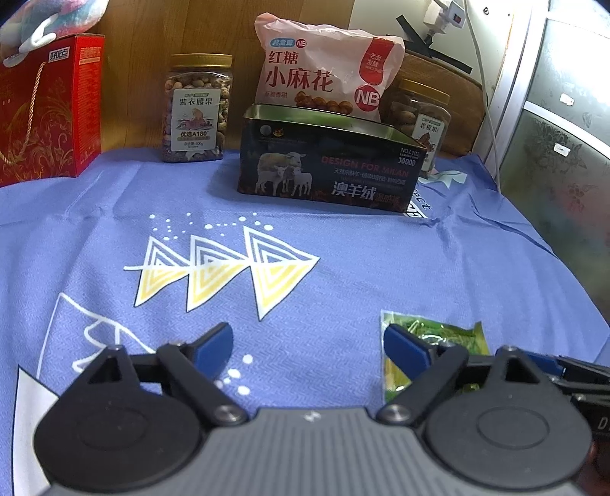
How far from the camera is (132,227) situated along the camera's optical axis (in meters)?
0.208

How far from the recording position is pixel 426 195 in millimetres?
388

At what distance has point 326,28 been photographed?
1.045 ft

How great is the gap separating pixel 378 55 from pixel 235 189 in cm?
32.0

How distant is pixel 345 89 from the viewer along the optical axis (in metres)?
0.361

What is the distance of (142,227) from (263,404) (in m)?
0.177

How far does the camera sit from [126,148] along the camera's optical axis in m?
0.353

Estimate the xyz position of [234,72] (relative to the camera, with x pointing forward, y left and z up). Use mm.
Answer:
(369, 123, 304)

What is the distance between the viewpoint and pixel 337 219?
0.905 feet

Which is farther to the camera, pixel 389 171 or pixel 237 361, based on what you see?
pixel 389 171

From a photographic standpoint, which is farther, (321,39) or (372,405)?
(321,39)

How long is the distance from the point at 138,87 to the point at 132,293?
376 millimetres

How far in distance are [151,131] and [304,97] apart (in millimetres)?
255

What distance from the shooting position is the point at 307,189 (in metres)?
0.303

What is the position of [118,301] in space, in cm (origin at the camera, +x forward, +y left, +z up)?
(15.1, 12.4, -2.4)

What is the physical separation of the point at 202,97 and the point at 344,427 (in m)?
0.382

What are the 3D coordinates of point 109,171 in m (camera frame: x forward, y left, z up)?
(0.281, 0.257, 0.116)

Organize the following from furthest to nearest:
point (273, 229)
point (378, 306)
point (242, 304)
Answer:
point (273, 229) > point (378, 306) > point (242, 304)

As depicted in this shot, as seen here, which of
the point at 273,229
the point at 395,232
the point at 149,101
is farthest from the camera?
the point at 149,101

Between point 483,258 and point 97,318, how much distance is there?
357mm

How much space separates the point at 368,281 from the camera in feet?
0.719

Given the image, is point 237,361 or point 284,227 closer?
point 237,361

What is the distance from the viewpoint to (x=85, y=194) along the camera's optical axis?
0.231m
